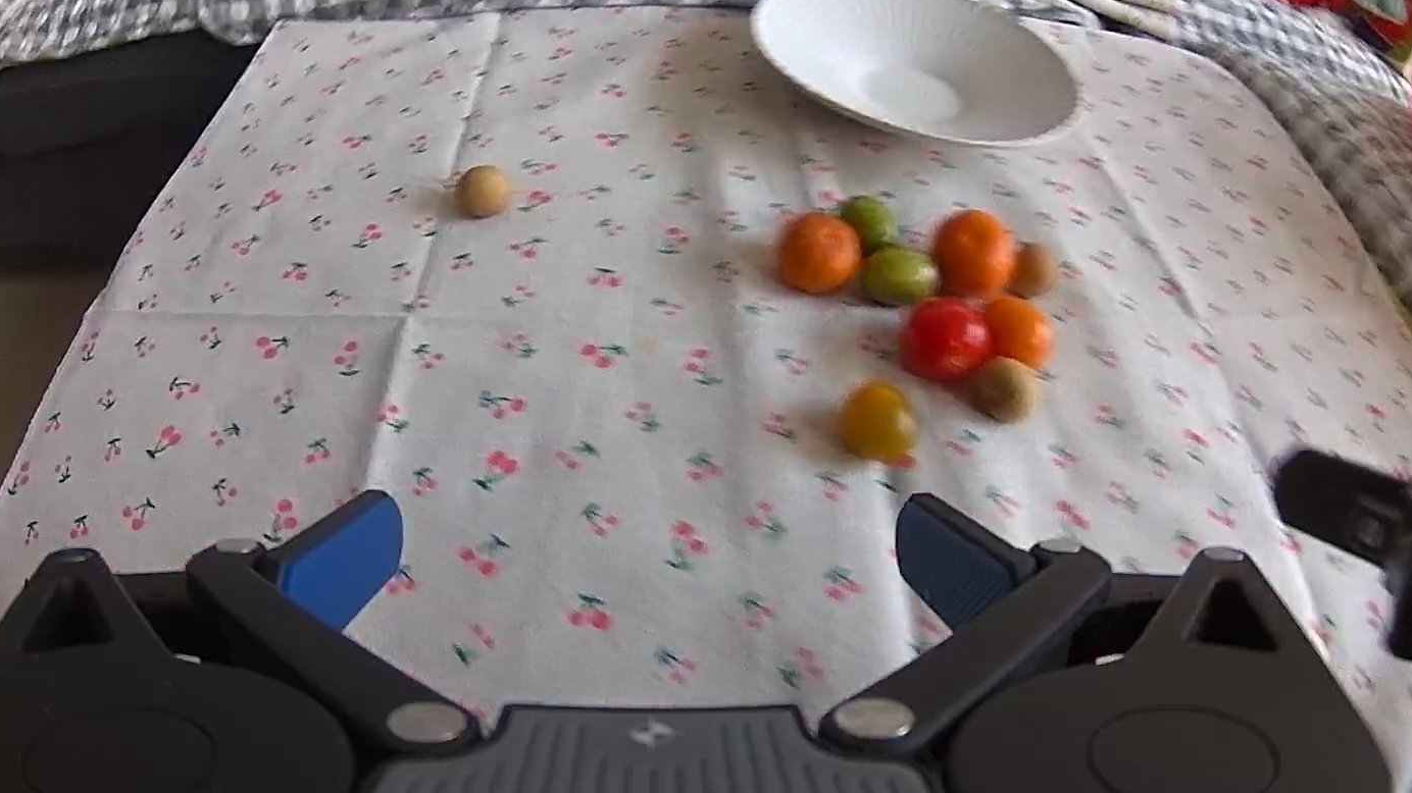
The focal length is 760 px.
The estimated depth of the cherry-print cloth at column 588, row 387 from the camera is 12.2 inches.
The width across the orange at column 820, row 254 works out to 1.4 inches.
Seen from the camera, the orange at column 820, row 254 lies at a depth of 13.0 inches.
